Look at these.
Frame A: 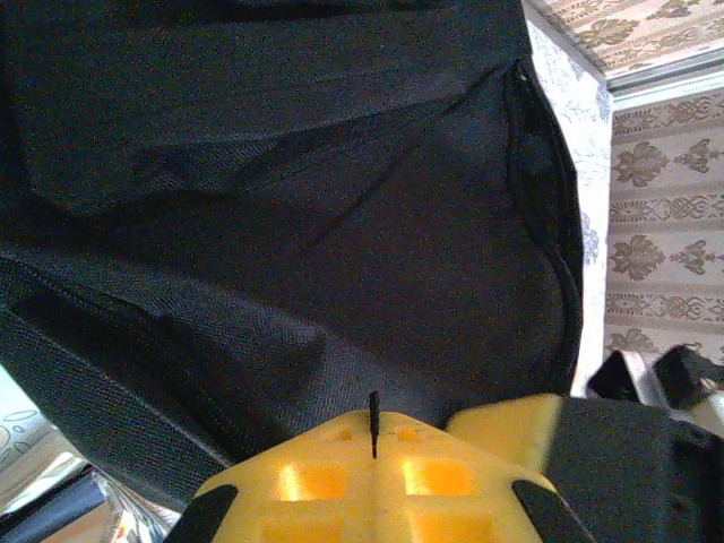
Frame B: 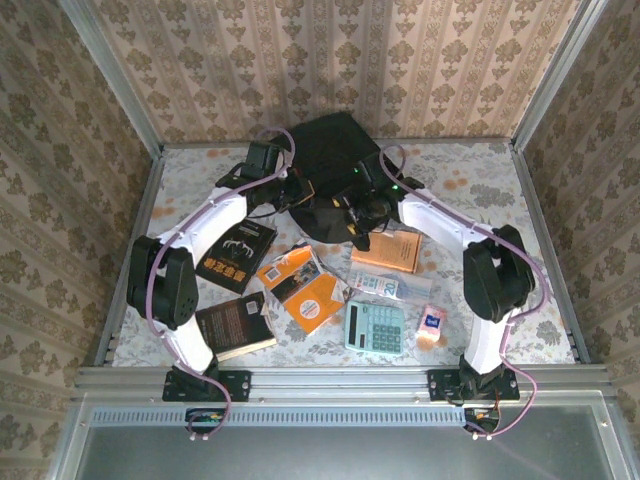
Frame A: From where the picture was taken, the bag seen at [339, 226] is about 21.7 centimeters away.
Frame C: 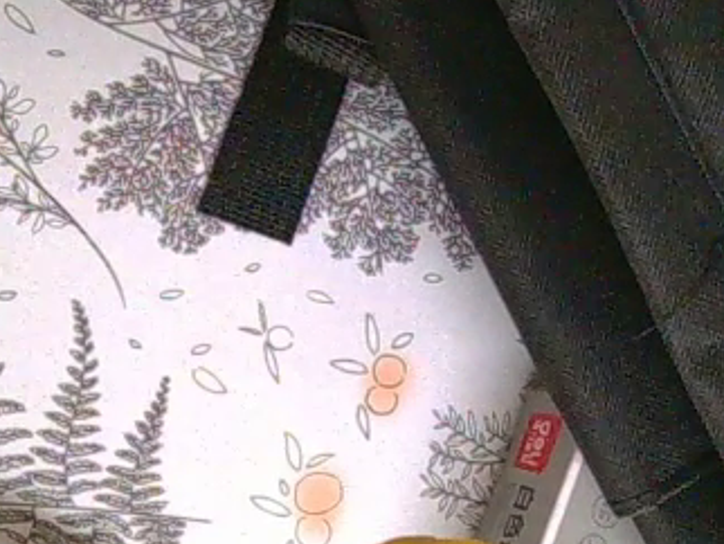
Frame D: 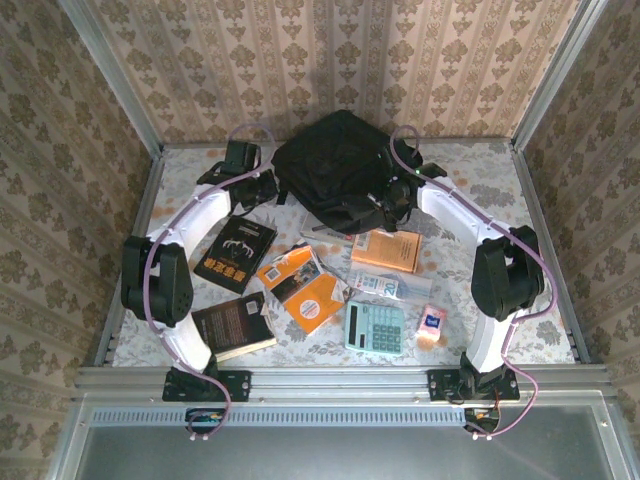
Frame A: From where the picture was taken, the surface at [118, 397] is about 13.0 centimeters away.
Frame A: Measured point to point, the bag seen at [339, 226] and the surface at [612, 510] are 15.4 centimeters apart.
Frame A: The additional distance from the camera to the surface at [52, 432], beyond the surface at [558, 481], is 6.5 centimeters.
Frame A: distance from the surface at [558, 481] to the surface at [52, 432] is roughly 19.9 centimeters
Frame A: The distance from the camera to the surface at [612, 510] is 11.7 centimeters.
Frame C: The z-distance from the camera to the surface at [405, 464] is 23.8 centimeters.
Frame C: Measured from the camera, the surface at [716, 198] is 17.2 centimeters away.
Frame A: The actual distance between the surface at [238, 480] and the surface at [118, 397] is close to 8.4 centimeters.
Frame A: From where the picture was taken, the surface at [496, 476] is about 6.5 centimeters away.
